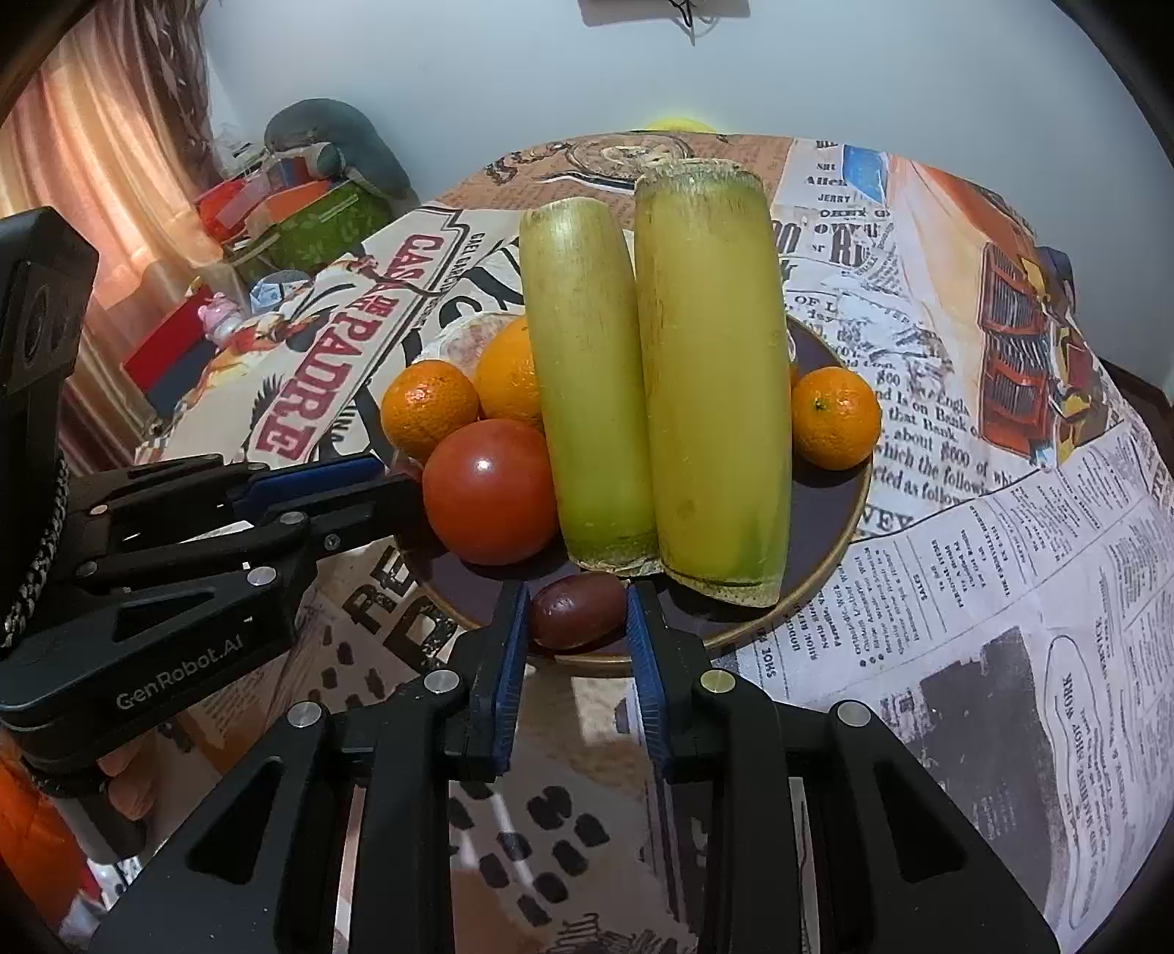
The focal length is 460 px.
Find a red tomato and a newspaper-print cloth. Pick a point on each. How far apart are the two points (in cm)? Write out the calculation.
Red tomato: at (486, 478), depth ≈ 13.1 cm
Newspaper-print cloth: at (580, 846), depth ≈ 9.7 cm
Difference across the image ≈ 10.5 cm
Depth difference = 13.1 − 9.7 = 3.4 cm
Straight-line distance = √(difference across the image² + depth difference²) = √(10.5² + 3.4²) = 11.0 cm
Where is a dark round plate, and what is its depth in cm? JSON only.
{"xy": [825, 501], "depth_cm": 13.0}
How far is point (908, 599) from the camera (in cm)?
11.8
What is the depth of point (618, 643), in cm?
12.0
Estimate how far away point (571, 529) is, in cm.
13.0
